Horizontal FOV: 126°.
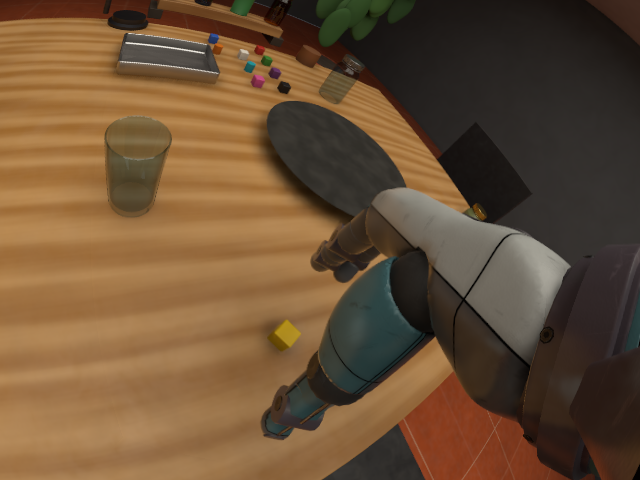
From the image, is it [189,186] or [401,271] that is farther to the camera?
[189,186]

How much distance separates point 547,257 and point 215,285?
0.925 ft

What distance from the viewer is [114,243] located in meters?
0.242

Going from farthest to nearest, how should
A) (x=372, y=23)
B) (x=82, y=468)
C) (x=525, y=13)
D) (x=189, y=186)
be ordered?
(x=525, y=13) → (x=372, y=23) → (x=189, y=186) → (x=82, y=468)

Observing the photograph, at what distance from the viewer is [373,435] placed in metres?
0.275

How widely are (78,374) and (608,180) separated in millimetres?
4225

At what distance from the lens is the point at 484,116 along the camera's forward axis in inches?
132.36

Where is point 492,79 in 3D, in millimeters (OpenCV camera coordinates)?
(2411, -2243, 3151)

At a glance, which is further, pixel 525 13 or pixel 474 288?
pixel 525 13

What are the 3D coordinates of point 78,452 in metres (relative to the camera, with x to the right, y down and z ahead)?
(-0.188, 0.165, 0.127)

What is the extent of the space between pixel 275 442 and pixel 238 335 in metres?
0.111

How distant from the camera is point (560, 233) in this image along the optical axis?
2.766 m

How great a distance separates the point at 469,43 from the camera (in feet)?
10.713

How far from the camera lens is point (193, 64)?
1.595 ft

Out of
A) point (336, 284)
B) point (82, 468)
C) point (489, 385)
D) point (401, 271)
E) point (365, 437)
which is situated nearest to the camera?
point (489, 385)

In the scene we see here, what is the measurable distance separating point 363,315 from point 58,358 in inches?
9.84

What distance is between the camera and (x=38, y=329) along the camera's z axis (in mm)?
157

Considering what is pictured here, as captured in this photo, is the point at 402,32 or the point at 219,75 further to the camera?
the point at 402,32

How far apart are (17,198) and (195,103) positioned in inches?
12.70

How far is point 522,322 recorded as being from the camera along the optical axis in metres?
0.056

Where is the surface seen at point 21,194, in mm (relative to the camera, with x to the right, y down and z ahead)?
(-323, -49, 194)

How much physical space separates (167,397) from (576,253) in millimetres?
4073

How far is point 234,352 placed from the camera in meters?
0.256
